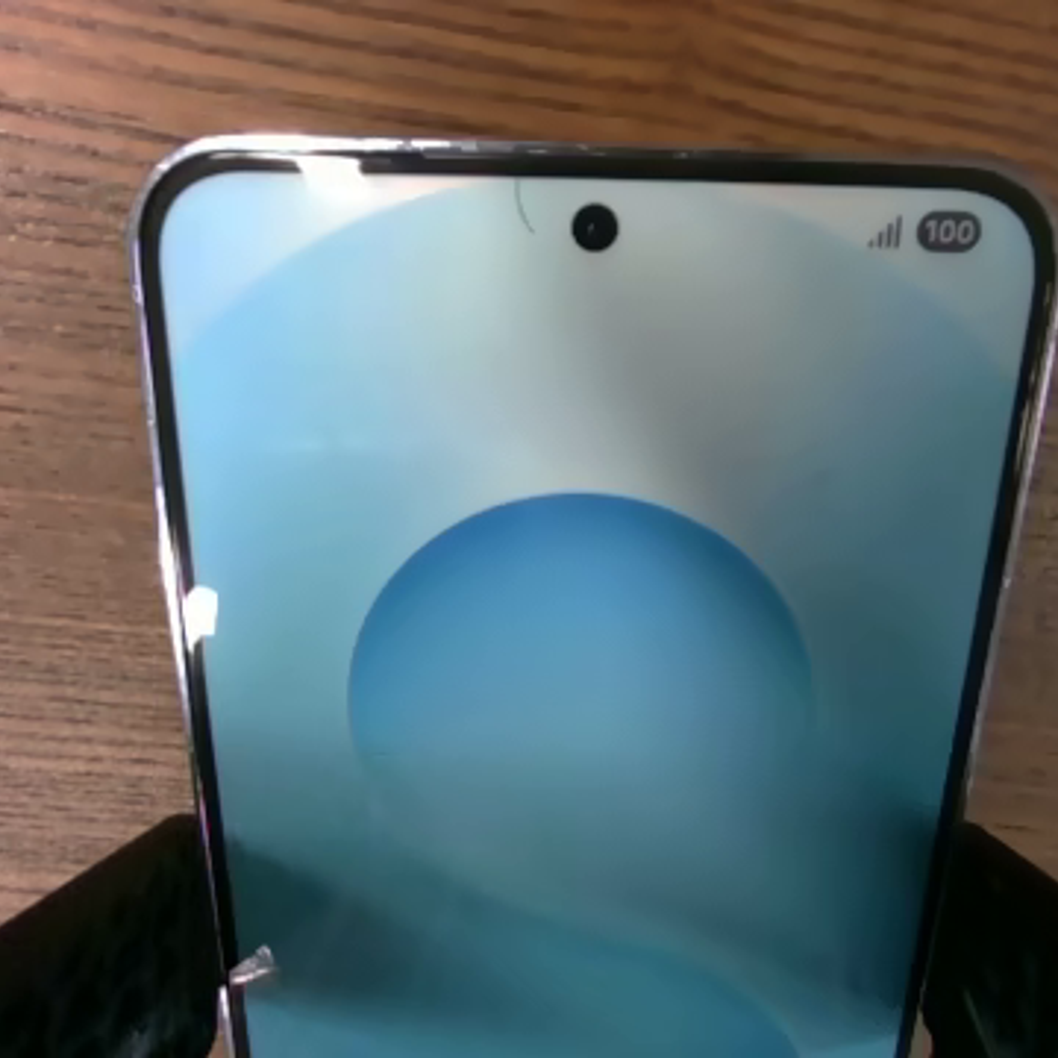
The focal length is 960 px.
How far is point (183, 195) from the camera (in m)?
0.070
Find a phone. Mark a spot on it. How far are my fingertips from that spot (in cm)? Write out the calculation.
Where the fingertips would meet: at (569, 869), depth ≈ 9.5 cm
Phone: at (592, 398), depth ≈ 7.4 cm
Forward = object depth - fingertip depth = 7.4 - 9.5 = -2.1 cm
Right of the fingertips ≈ 0.2 cm
Down from the fingertips ≈ -4.4 cm
Total distance = √(forward² + right² + down²) = √((-2.1)² + 0.2² + (-4.4)²) = 4.9 cm
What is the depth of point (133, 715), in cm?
11.5
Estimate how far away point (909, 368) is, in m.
0.074
